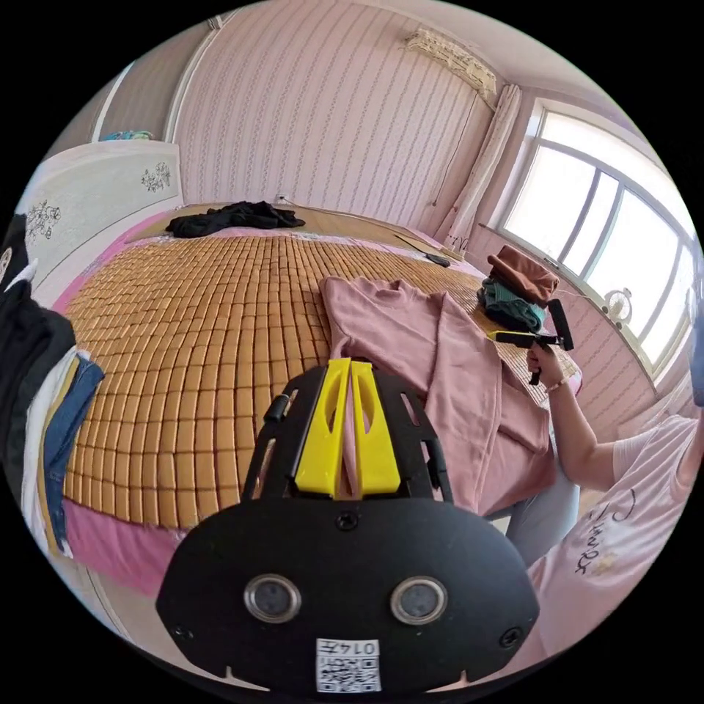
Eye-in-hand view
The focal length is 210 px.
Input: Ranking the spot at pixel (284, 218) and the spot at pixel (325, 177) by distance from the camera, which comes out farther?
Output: spot at pixel (325, 177)
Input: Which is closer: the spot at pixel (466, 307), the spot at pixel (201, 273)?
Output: spot at pixel (201, 273)
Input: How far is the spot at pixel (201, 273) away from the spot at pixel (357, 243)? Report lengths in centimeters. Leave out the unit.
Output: 73.1
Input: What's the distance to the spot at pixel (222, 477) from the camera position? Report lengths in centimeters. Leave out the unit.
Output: 17.9
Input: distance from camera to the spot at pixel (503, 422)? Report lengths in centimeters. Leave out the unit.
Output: 32.0
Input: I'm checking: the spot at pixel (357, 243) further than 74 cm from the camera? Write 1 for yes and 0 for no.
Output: 1
